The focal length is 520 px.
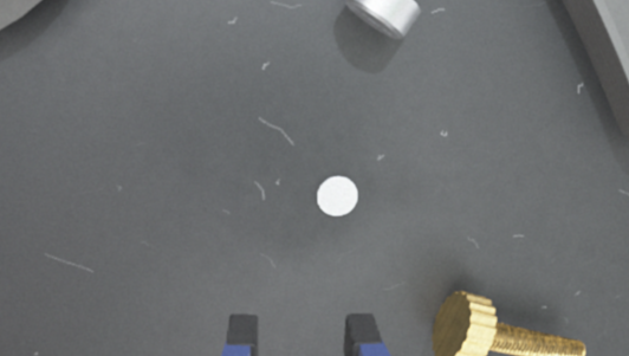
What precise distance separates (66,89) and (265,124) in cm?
9.7

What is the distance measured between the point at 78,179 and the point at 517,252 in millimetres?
233

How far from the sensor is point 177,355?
266 millimetres

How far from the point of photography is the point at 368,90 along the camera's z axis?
0.784 feet

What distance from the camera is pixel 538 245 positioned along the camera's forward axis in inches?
10.71

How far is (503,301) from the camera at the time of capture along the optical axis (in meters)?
0.279

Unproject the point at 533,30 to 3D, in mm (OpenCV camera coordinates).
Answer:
(112, -73, 240)

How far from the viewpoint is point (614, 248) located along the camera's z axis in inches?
11.03

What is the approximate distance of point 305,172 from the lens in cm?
24.6

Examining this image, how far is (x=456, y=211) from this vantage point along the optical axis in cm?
26.0

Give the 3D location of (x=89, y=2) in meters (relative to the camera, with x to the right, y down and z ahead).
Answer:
(-0.104, -0.080, 0.214)

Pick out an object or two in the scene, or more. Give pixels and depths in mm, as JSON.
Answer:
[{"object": "bolt", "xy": [475, 330], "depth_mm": 239}, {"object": "coin", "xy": [337, 195], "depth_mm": 249}]

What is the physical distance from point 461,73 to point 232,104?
11.1cm

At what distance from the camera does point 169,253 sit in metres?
0.250
